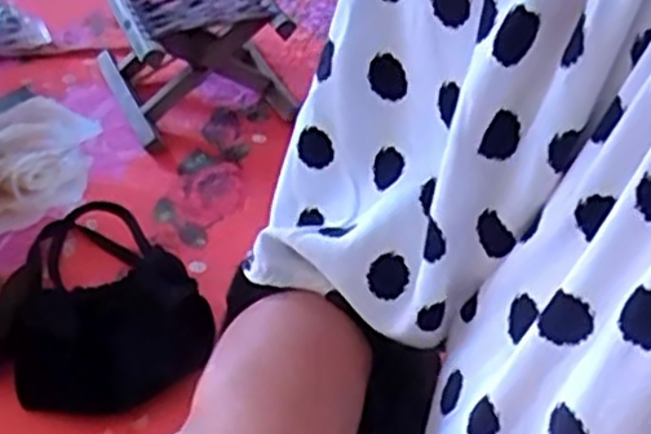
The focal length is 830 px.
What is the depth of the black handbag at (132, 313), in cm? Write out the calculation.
Edges: (107, 201), (107, 415)
Actual size ≈ 24.6 cm
Size in the image = 415 − 201 = 214 px
Distance = focal length × actual size / size in the image = 830 × 24.6 / 214 = 95.4 cm
